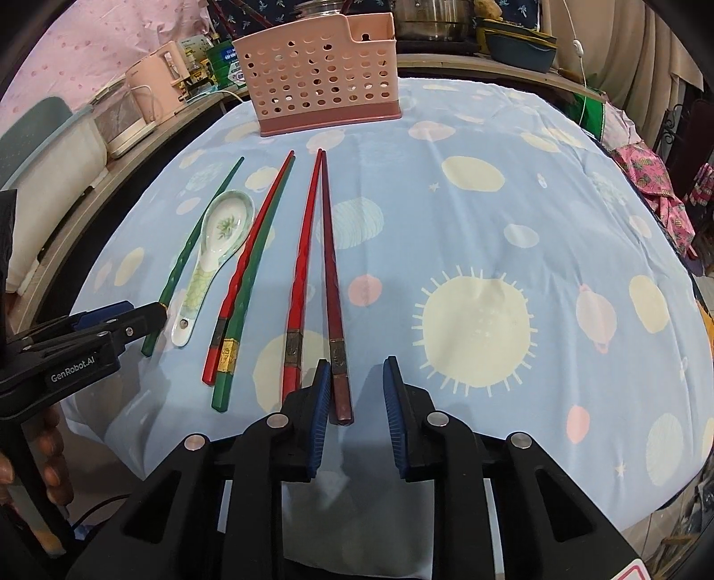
depth to the spot at pixel 392,504:
91 millimetres
the spot at pixel 557,444 camera distance:
90 millimetres
Euclidean the spot at pixel 334,378–the spot at pixel 557,444:
112 millimetres
estimated depth of the spot at pixel 547,206:
167 millimetres
depth offset the spot at pixel 177,197 relative to the spot at pixel 334,378:
134 millimetres
greater camera distance (the spot at pixel 430,179, the spot at pixel 260,87):
the spot at pixel 260,87
